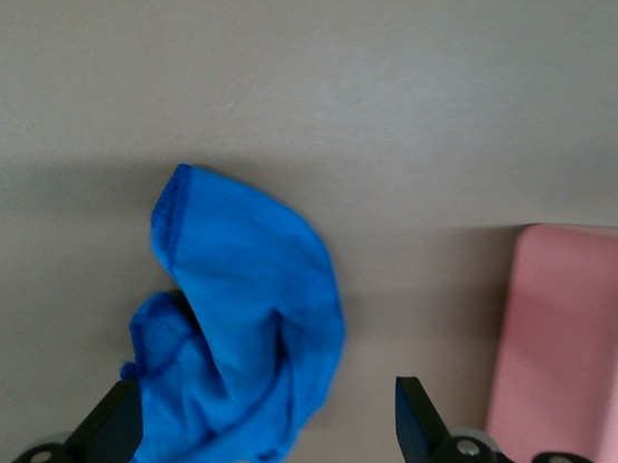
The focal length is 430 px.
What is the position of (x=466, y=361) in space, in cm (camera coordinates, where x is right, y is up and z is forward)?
(9.9, -8.3, 27.6)

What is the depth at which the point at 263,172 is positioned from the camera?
247 millimetres

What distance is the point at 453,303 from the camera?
0.880 ft

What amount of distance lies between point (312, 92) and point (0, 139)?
0.175 metres

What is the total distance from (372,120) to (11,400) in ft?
0.912

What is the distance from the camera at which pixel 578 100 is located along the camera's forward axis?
24.9 cm

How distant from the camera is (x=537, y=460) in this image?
100 mm

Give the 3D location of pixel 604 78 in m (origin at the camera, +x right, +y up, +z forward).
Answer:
(0.167, 0.087, 0.248)

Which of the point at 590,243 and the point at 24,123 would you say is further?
the point at 24,123

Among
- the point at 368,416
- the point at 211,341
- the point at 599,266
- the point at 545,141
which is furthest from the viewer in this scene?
the point at 368,416

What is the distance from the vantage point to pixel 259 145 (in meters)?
0.244

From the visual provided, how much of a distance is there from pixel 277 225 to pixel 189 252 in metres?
0.050

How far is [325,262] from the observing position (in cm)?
24.9

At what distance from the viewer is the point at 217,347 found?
22.3cm

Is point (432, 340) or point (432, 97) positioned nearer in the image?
point (432, 97)

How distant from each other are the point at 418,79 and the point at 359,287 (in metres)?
0.124

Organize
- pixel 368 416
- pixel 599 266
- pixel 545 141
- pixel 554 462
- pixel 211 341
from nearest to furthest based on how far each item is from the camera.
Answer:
pixel 554 462, pixel 599 266, pixel 211 341, pixel 545 141, pixel 368 416

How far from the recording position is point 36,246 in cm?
24.6

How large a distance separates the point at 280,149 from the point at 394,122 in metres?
0.066

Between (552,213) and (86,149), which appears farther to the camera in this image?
(552,213)

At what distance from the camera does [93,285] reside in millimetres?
253

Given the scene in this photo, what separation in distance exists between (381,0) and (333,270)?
151 mm

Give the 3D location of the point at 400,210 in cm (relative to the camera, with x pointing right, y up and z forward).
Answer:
(5.3, 1.2, 25.6)
